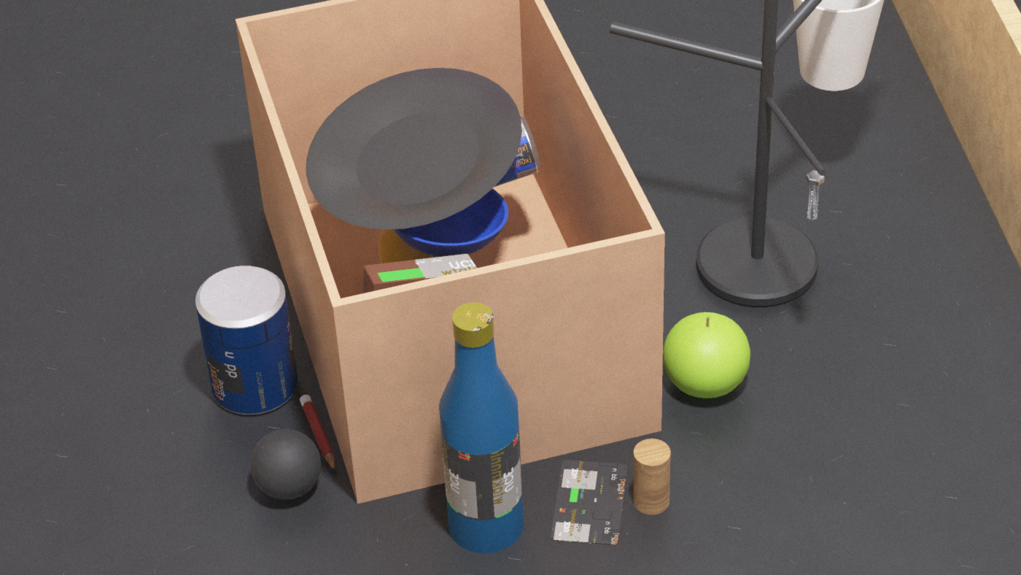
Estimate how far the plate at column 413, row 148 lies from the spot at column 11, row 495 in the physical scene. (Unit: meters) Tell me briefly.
~0.44 m
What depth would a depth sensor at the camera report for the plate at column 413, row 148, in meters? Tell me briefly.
About 1.87 m from the camera.
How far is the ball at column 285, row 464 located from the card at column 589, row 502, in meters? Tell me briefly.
Looks like 0.25 m.
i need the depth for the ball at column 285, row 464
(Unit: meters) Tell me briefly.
Estimated at 1.75 m.
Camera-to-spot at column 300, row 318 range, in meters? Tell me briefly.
Somewhere near 1.92 m.
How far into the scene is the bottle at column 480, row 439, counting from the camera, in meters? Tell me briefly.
Around 1.65 m.
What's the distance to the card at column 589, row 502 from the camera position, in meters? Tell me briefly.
Around 1.77 m.
